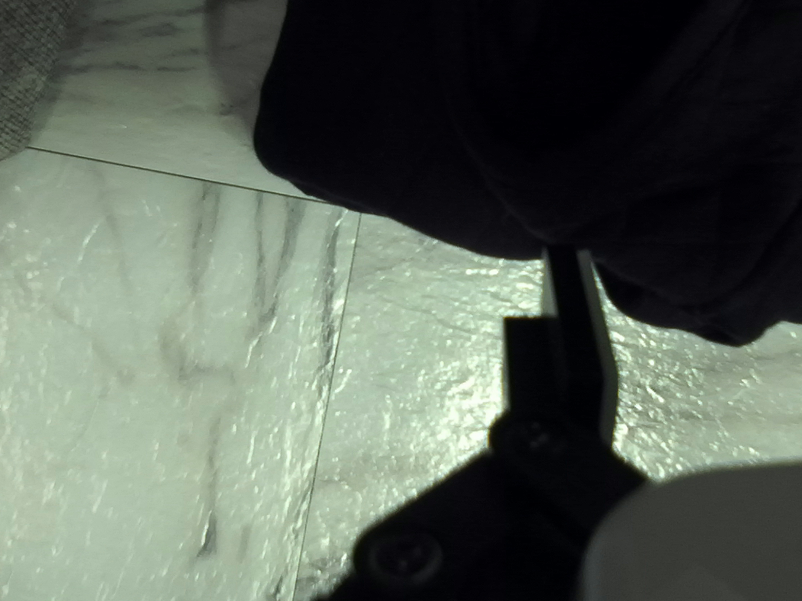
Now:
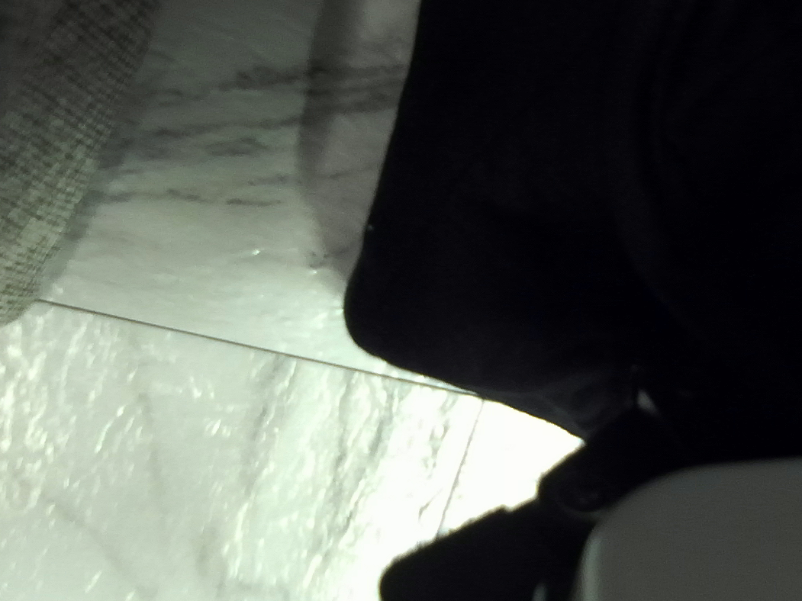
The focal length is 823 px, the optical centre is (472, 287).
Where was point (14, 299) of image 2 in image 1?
[15, 129]
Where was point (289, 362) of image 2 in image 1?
[214, 187]
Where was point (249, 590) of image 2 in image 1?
[203, 373]
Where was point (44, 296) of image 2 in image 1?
[33, 143]
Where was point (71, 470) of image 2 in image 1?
[61, 277]
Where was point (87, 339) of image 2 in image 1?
[66, 175]
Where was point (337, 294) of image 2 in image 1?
[243, 133]
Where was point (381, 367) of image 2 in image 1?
[282, 187]
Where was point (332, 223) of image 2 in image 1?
[233, 81]
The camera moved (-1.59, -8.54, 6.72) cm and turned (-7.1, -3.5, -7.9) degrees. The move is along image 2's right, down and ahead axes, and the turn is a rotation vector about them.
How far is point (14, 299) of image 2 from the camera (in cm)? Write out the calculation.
Match in image 1: (15, 129)
Lens distortion: small
Without the rotation = (15, 129) rotated by (7.1, 3.5, 7.9) degrees = (96, -32)
Parallax in y = -32 - 299 = -331 px
Pixels from centre = -32 - 287 = -319 px
Depth = (focal length * move down - pixels from centre * move ahead) / parallax = (823 * (-8.54) - (-319) * 6.72) / (-331) = (-7028.42 - (-2143.68)) / (-331) = -4884.74 / (-331) = 14.8 cm
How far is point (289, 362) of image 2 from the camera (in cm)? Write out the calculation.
Match in image 1: (214, 187)
Lens distortion: small
Without the rotation = (214, 187) rotated by (7.1, 3.5, 7.9) degrees = (286, 52)
Parallax in y = 52 - 362 = -310 px
Pixels from centre = 52 - 287 = -235 px
Depth = (focal length * move down - pixels from centre * move ahead) / parallax = (823 * (-8.54) - (-235) * 6.72) / (-310) = (-7028.42 - (-1579.2)) / (-310) = -5449.22 / (-310) = 17.6 cm
